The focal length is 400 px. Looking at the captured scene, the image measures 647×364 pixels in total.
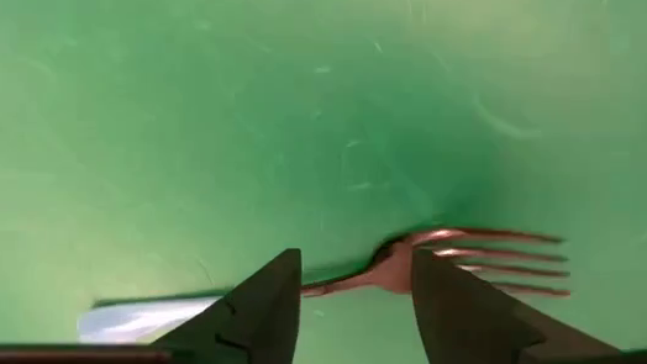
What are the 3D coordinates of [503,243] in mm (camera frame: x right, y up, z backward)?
(57, -20, -128)

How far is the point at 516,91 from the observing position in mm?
116

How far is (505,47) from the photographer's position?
11.3 centimetres

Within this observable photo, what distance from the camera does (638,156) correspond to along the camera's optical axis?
4.47 inches

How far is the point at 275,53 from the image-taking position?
12.7cm

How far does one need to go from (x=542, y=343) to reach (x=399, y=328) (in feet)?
0.29

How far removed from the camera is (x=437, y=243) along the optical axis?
0.13 meters

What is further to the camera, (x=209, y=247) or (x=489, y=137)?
(x=209, y=247)

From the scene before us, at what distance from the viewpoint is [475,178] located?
12.4 centimetres

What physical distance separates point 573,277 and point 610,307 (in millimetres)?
16

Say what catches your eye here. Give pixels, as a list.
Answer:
- blue fork (461, 257)

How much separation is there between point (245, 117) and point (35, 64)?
82 mm

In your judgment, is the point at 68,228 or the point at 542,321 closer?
the point at 542,321

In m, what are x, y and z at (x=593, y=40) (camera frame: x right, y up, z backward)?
(0.072, 0.038, -0.109)

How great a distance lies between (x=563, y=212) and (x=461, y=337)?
2.52 inches

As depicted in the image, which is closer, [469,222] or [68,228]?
[469,222]

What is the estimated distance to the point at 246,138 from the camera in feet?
0.45

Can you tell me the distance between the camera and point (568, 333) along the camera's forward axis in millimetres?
62
